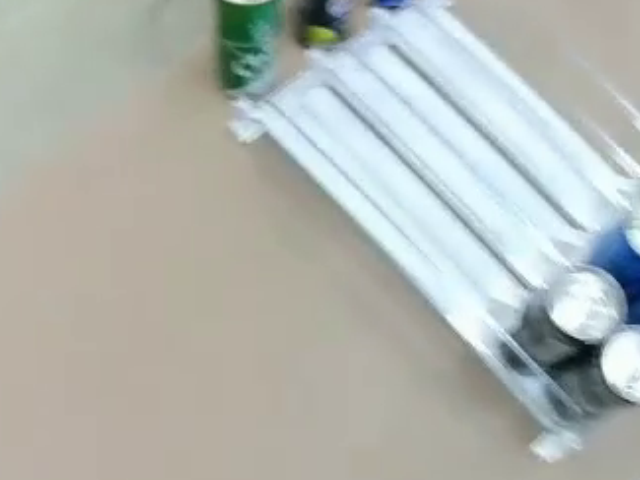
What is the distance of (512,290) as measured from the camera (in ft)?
1.852

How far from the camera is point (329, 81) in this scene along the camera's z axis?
620 millimetres

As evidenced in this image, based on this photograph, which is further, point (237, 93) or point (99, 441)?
point (237, 93)

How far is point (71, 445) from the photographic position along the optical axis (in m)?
0.502

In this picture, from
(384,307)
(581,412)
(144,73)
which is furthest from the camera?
(144,73)

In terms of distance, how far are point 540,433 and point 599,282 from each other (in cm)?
15.5

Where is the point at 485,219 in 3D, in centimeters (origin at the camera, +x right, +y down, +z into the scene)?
(13.8, -1.9, 58.6)

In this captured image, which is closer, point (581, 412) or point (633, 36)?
point (581, 412)

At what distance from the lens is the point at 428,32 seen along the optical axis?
650 millimetres

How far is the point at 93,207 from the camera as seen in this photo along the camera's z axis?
22.53 inches

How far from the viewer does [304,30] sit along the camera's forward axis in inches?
24.37

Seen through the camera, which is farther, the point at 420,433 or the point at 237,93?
the point at 237,93

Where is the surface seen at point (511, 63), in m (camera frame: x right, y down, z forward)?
(0.177, -0.172, 0.648)

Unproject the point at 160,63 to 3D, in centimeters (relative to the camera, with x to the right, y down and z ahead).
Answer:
(-14.6, -16.2, 62.8)

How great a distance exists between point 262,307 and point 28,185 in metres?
0.230

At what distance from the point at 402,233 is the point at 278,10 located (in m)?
0.203

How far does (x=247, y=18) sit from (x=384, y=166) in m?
0.171

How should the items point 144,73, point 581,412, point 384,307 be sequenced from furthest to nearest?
1. point 144,73
2. point 384,307
3. point 581,412

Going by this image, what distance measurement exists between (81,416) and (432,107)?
0.391m

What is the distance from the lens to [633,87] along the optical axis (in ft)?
2.147

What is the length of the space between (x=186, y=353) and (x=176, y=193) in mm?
134

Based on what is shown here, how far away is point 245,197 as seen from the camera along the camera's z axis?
583 millimetres

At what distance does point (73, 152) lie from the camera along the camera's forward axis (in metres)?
0.589
